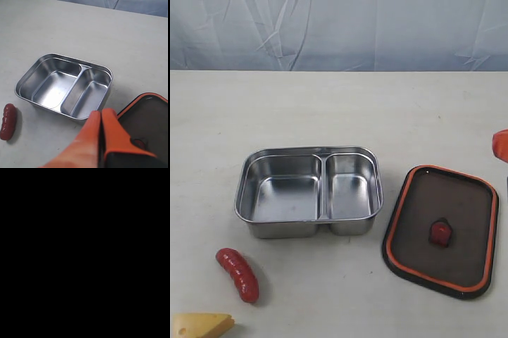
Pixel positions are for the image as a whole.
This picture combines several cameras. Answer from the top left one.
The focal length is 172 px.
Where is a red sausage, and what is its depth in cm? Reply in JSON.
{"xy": [8, 121], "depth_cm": 40.2}
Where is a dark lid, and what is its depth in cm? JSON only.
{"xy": [160, 128], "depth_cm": 36.8}
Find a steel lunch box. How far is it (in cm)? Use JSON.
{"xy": [64, 85], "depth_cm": 47.2}
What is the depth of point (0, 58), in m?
0.580
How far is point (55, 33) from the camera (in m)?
0.629
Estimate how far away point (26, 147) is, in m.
0.382
